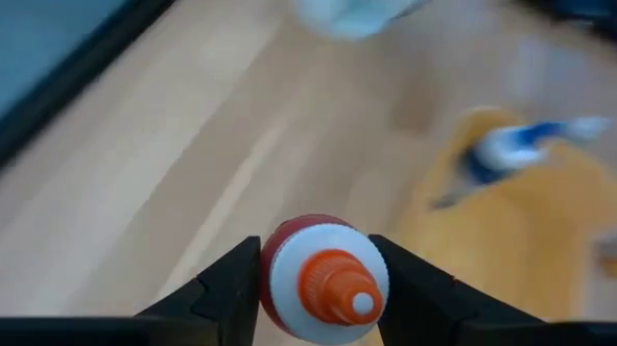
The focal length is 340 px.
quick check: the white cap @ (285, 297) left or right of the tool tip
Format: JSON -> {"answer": "left"}
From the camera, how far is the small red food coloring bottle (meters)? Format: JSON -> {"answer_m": 0.070}
